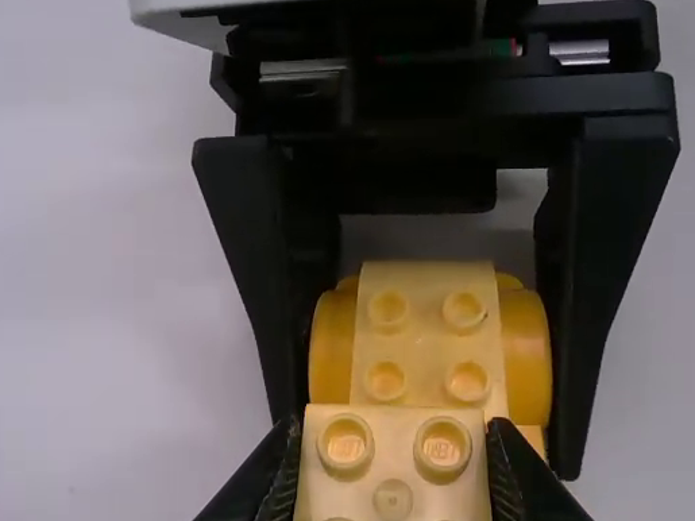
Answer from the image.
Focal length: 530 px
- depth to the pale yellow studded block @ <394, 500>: 0.086 m
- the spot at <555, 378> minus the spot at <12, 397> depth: -0.050 m
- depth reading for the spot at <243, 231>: 0.113 m
